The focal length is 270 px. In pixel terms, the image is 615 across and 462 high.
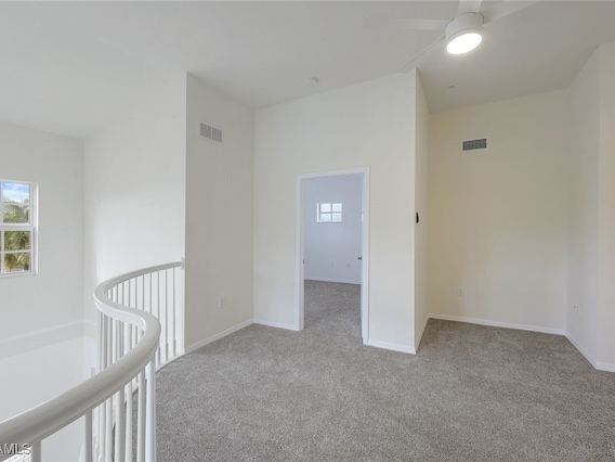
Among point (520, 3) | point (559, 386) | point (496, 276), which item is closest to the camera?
point (520, 3)

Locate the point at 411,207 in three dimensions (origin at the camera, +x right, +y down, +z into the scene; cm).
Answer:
(115, -26, 305)

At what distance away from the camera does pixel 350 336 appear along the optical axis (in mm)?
3464

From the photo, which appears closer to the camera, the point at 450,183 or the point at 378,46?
the point at 378,46

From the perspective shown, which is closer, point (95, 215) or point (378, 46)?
point (378, 46)

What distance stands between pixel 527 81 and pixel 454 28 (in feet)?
8.03

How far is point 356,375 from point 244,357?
3.87ft

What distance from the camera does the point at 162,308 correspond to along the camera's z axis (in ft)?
10.3

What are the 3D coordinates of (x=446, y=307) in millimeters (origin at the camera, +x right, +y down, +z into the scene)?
(2099, 1155, 4187)

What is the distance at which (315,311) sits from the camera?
453cm

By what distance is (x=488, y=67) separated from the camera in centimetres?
302

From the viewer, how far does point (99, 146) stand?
423 cm

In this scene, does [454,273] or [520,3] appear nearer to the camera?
[520,3]

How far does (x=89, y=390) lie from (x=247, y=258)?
323 cm

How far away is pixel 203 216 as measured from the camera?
323 cm

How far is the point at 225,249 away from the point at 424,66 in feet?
10.3

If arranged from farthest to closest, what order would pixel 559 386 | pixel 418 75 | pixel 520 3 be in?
pixel 418 75 → pixel 559 386 → pixel 520 3

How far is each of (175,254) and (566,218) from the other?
4852mm

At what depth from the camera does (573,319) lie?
3.33 m

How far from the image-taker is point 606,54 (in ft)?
8.80

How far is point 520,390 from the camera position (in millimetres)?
2348

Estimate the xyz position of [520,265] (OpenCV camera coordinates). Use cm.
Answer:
(290, 46, 379)

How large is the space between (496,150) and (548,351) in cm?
260
